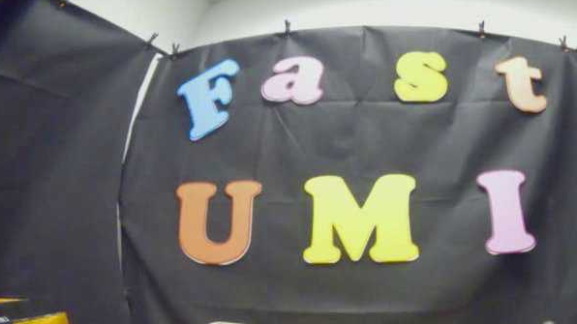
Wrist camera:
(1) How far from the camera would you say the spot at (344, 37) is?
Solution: Estimated at 1261 millimeters.
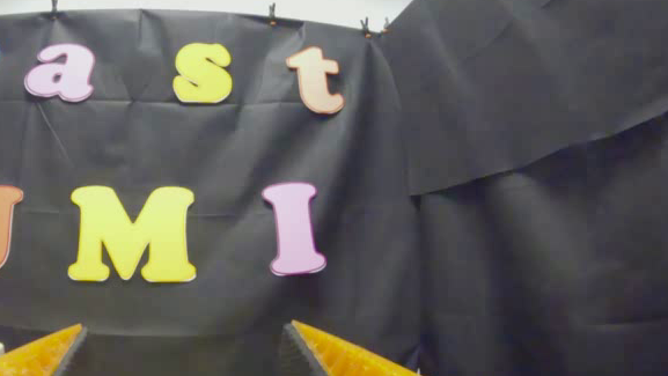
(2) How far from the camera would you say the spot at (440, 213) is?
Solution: Estimated at 1155 millimeters.
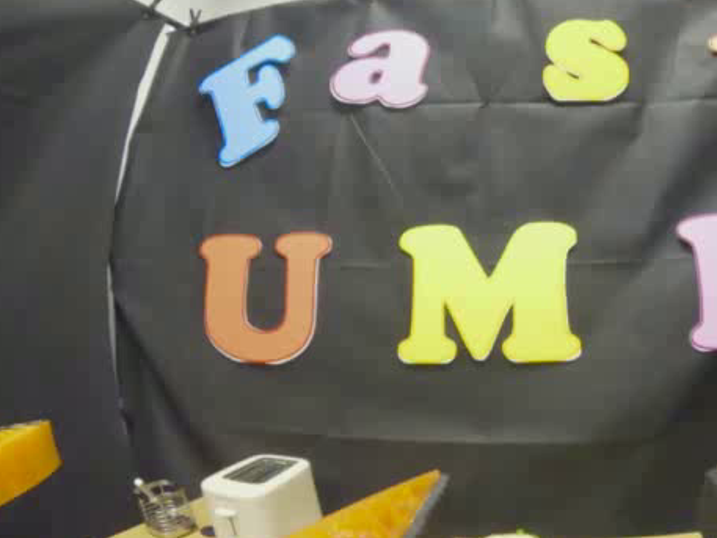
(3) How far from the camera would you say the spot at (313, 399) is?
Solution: Estimated at 1012 millimeters.
